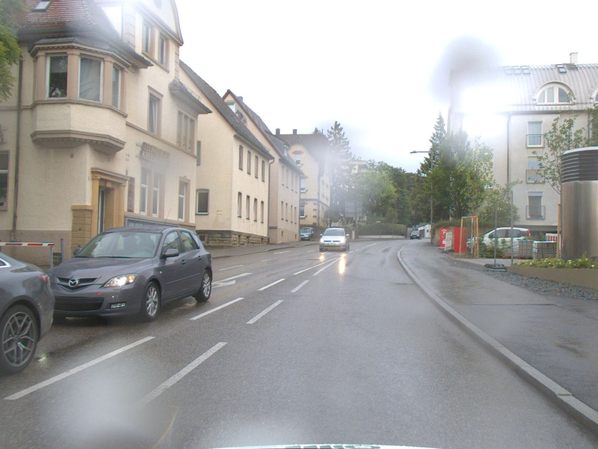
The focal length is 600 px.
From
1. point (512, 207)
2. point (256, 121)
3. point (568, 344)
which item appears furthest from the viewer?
point (256, 121)

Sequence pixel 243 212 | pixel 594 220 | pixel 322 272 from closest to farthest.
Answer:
1. pixel 594 220
2. pixel 322 272
3. pixel 243 212

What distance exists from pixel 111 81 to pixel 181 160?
846cm

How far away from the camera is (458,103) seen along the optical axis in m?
51.4

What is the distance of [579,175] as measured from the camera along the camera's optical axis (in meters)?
16.9

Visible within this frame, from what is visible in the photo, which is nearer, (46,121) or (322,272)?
(322,272)

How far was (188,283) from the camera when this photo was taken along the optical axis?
10669mm

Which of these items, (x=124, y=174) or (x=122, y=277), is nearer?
(x=122, y=277)

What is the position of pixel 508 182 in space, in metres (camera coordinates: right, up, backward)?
(17.44, 3.38, -50.29)

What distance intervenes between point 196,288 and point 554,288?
8469 mm

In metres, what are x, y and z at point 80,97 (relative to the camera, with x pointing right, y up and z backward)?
(-7.83, 4.35, -21.67)

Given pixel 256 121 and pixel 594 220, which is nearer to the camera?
pixel 594 220

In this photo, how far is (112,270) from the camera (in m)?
9.09

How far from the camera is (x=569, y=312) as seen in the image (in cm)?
1064

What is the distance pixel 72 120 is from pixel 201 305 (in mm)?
12787

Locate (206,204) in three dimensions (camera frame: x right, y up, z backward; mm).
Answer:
(-7142, 1509, -46792)

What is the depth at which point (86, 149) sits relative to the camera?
21784 mm

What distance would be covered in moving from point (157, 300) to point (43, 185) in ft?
47.4

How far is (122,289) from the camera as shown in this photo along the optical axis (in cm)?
887

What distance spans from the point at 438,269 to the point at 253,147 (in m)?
25.5

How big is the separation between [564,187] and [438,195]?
110ft

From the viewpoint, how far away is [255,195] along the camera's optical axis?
147ft

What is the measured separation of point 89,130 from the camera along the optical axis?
21587 mm
